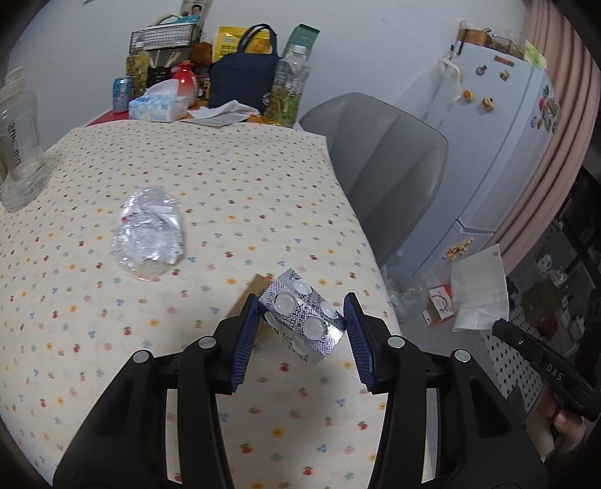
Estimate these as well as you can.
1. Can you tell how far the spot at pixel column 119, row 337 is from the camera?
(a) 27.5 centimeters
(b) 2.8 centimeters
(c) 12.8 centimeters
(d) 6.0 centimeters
c
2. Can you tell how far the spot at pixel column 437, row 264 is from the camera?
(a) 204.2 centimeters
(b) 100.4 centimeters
b
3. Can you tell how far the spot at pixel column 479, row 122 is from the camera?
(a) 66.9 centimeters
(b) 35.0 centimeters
a
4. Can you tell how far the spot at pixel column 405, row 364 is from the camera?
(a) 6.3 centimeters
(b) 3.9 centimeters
a
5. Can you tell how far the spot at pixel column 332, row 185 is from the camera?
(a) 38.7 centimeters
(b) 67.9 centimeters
a
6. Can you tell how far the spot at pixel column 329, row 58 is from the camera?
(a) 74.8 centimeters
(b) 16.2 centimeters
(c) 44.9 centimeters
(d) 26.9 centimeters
a
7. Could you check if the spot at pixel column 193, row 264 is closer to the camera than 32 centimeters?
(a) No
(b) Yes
b
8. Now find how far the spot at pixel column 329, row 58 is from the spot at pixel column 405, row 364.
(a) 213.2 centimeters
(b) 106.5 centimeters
b
